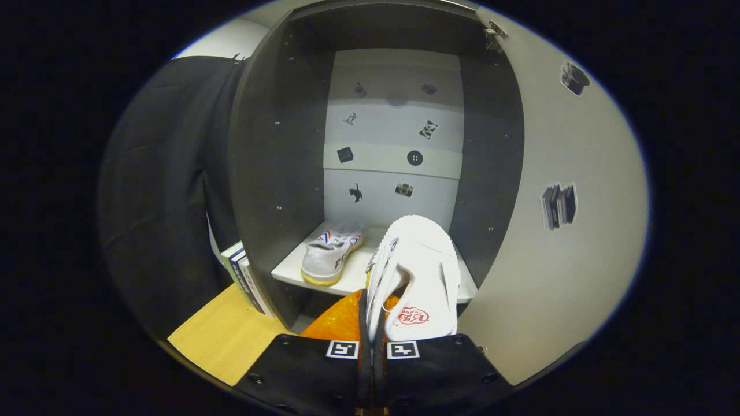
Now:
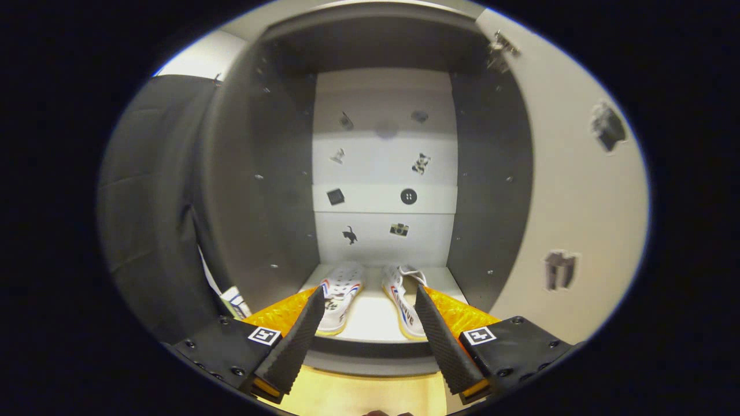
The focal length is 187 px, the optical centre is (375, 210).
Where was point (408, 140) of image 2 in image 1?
[417, 108]
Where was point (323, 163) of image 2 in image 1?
[336, 125]
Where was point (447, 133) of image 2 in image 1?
[454, 106]
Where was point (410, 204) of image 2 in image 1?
[416, 165]
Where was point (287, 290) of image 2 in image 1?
[288, 244]
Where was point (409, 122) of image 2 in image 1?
[418, 93]
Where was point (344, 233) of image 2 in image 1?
[351, 190]
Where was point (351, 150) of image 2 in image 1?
[363, 114]
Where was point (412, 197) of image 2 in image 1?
[418, 159]
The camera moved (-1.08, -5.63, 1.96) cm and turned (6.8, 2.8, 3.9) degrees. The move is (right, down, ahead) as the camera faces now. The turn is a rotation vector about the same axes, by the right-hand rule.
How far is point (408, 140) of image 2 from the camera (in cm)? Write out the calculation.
Same point in image 1: (417, 108)
Lens distortion: too large to triangulate
Depth ≈ 38.6 cm
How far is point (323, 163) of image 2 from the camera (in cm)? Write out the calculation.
Same point in image 1: (336, 125)
Lens distortion: too large to triangulate
Depth ≈ 40.7 cm
